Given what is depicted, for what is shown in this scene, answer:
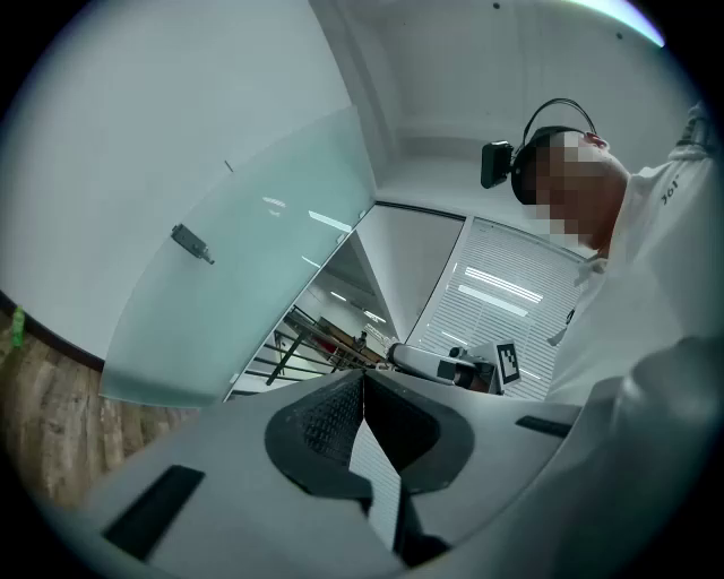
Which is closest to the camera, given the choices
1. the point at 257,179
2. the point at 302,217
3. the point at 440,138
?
the point at 257,179

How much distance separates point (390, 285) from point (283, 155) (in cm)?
257.2

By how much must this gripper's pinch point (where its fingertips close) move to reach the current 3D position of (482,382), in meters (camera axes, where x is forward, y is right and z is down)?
(0.069, 0.151, 0.070)

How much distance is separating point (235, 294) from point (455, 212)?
1569 millimetres

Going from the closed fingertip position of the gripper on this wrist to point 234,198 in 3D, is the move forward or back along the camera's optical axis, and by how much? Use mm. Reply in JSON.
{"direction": "forward", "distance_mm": 502}

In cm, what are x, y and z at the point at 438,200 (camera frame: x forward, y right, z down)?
(122.6, 62.7, -71.4)

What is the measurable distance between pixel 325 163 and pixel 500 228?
4.102ft

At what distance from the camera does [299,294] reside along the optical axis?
121.7cm

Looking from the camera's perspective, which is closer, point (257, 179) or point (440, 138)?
point (257, 179)

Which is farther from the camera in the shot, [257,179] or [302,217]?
[302,217]

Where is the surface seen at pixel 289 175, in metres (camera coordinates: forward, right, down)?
(0.770, -0.379, -0.598)

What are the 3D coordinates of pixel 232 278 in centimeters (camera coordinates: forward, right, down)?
(76.0, -66.0, -5.1)

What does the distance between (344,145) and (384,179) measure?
2.316ft

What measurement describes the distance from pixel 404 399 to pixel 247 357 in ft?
4.391

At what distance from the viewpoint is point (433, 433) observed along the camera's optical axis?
0.051 meters

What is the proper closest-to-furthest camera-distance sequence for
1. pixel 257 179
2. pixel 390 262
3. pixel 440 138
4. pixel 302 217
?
1. pixel 257 179
2. pixel 302 217
3. pixel 440 138
4. pixel 390 262

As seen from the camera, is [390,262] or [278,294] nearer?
[278,294]

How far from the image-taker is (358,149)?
103.3 cm

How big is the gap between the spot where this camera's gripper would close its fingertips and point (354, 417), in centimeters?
3.5

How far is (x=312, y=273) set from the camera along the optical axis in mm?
1244

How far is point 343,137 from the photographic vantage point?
89.1 centimetres

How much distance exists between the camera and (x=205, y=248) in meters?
0.583

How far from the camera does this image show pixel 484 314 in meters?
0.777

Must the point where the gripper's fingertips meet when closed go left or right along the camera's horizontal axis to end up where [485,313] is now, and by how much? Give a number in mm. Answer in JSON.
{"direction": "right", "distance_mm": 649}

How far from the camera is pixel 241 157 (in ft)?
1.793

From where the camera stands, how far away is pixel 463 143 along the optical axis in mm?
1253

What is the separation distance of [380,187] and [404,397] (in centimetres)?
175.1
